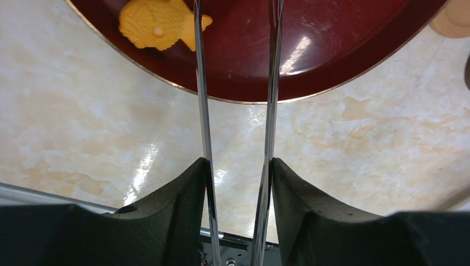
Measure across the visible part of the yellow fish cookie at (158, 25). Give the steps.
Physical size ≈ 5.0 cm
Endpoints: (119, 25), (193, 25)
Size in pixels = 193 - 119 = 74 px
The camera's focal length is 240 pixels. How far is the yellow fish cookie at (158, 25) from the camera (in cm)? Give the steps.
Depth = focal length × physical size / size in pixels = 240 × 5.0 / 74 = 16.2 cm
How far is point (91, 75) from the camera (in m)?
0.20
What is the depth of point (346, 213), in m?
0.07
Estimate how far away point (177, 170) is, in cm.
27.2
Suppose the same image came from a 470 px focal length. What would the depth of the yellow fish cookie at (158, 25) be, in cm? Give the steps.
Depth = focal length × physical size / size in pixels = 470 × 5.0 / 74 = 31.8 cm
